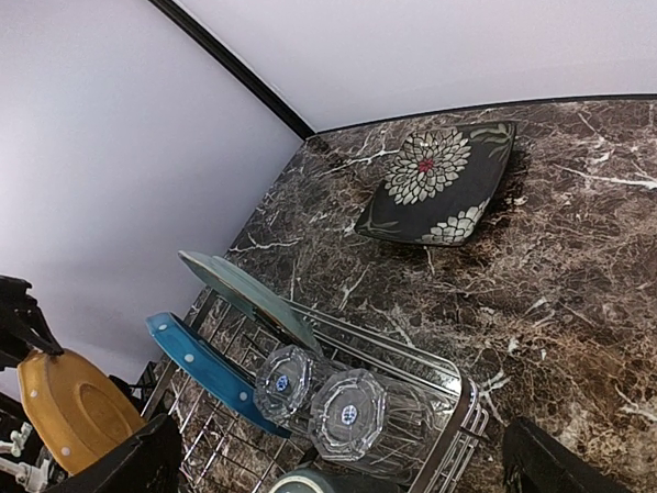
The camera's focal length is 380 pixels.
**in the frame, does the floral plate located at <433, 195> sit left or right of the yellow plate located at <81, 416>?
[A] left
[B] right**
[B] right

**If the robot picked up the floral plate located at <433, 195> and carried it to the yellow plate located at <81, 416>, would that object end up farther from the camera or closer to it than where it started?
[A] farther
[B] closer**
[B] closer

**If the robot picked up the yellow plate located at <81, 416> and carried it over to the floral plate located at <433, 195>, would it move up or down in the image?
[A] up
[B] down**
[A] up

